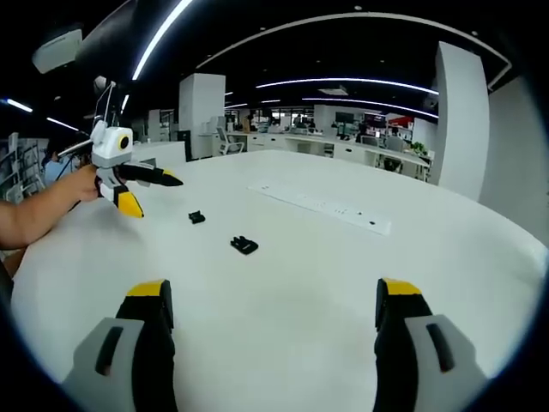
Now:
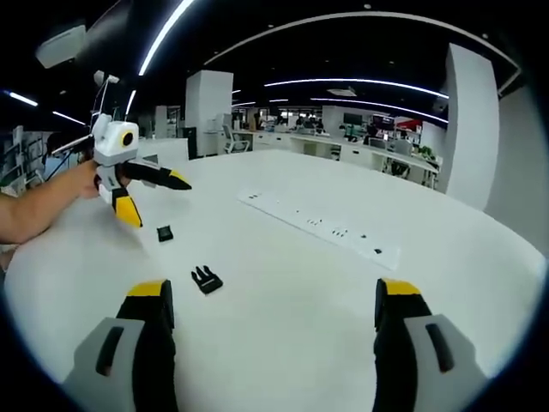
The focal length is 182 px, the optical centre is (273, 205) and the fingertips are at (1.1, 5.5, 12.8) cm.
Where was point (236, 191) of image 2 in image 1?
[237, 187]
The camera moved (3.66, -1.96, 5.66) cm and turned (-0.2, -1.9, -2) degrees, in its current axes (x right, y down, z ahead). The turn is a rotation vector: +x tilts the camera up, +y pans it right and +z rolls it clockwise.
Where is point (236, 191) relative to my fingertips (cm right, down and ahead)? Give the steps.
Match in image 1: (237, 187)
Lens distortion: small
Corrected for the turn = (237, 187) rotated by (0.2, 1.9, 2) degrees = (244, 185)
Disparity in x = 244 - 236 = 8 px, too small to triangulate
Depth by eye ~ 35.9 cm
Right of the camera ~ -7.5 cm
Down from the camera ~ -2.7 cm
Offset = (right, down, depth) - fingertips = (-7.5, -2.7, 35.9) - (1.1, 5.5, 12.8) = (-8.6, -8.2, 23.1) cm
If I closed now, would that point be between the fingertips? no
